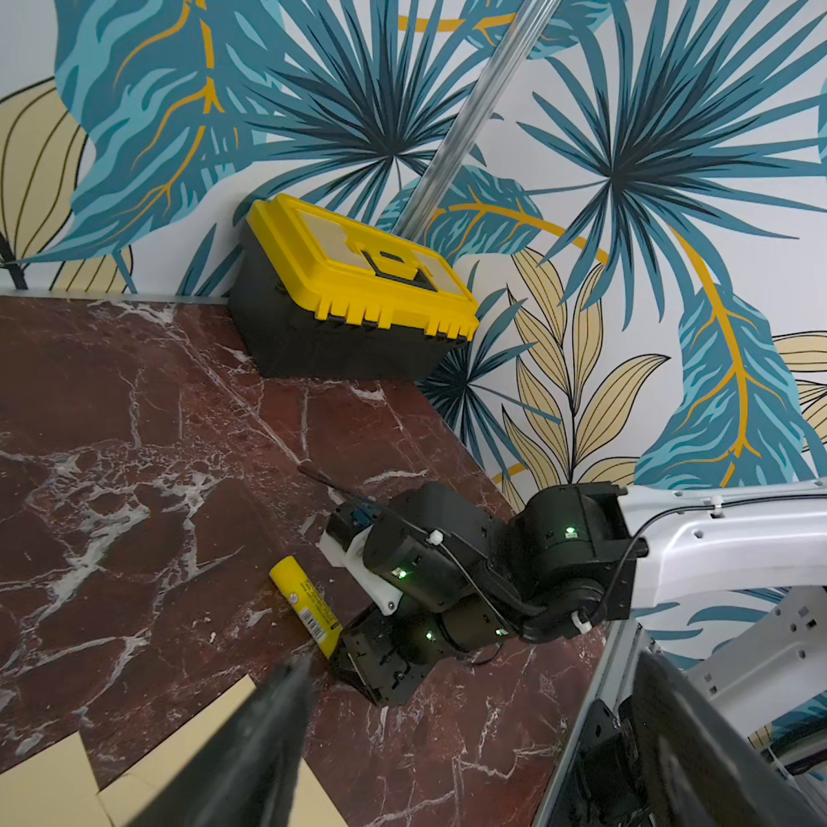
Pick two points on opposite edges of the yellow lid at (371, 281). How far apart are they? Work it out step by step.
Actual size ≈ 35.7 cm
Endpoints: (260, 240), (478, 322)
Size in pixels = sqrt((478 - 260)^2 + (322 - 240)^2) = 233 px
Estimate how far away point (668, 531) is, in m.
0.301
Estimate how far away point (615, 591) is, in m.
0.292
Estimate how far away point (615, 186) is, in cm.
70.6
